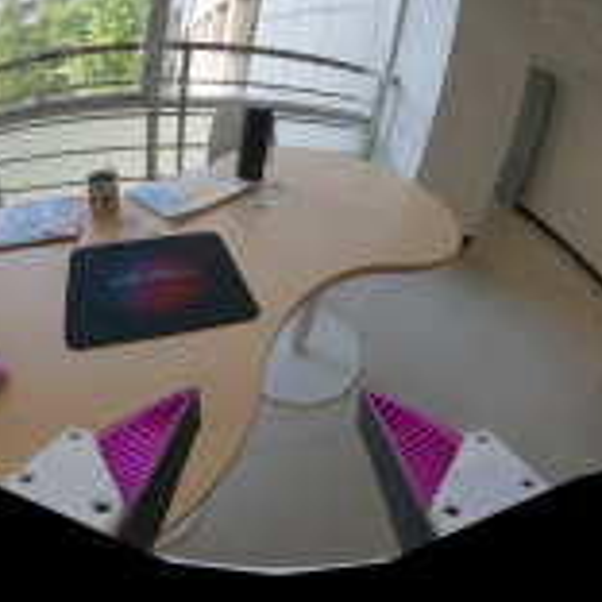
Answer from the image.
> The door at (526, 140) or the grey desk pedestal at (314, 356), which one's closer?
The grey desk pedestal.
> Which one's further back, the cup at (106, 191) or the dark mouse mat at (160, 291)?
The cup.
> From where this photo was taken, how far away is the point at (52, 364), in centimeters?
35.1cm.
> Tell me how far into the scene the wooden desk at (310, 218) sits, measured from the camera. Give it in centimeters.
79.3cm.
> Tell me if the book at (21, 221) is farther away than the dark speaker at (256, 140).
No.
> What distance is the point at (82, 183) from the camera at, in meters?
1.714m.
